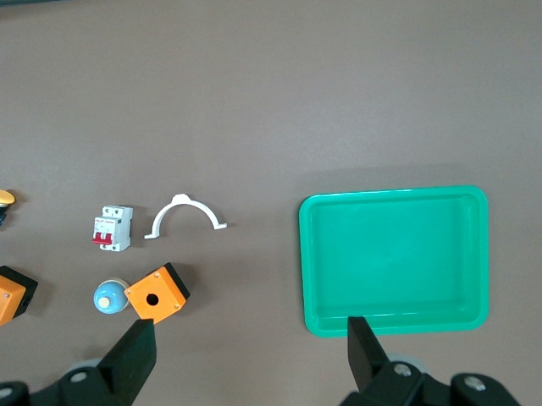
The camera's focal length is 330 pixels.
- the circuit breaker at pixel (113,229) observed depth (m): 0.553
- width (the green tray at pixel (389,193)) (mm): 334
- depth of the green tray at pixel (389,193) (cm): 57.8
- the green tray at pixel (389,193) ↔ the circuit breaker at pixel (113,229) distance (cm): 48.3
